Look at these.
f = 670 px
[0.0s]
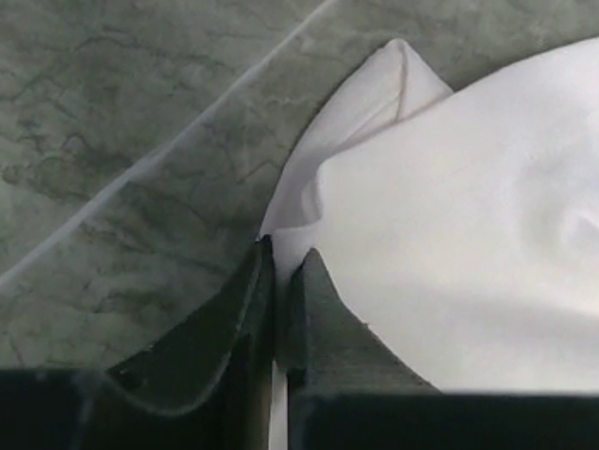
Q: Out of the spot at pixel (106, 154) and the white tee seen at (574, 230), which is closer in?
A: spot at pixel (106, 154)
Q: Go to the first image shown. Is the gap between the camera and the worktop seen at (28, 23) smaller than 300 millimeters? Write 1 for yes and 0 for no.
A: 1
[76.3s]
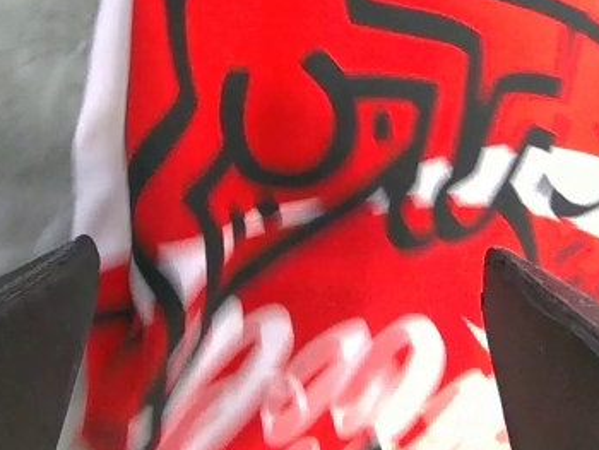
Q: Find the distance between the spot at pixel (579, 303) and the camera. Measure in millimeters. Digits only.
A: 107
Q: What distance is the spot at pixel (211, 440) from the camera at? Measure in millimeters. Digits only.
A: 191
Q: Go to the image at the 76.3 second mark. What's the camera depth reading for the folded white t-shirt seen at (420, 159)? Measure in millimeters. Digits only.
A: 195
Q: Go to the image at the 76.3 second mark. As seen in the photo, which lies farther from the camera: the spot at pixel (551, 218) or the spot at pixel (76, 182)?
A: spot at pixel (551, 218)
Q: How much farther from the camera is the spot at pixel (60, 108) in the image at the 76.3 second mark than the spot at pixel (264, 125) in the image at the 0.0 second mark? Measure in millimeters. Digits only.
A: 30
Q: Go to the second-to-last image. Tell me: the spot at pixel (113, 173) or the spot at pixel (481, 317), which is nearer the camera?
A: spot at pixel (113, 173)
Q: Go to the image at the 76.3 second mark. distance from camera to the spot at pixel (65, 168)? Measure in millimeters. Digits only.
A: 186
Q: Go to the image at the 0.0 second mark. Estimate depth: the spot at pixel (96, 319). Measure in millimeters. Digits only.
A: 152
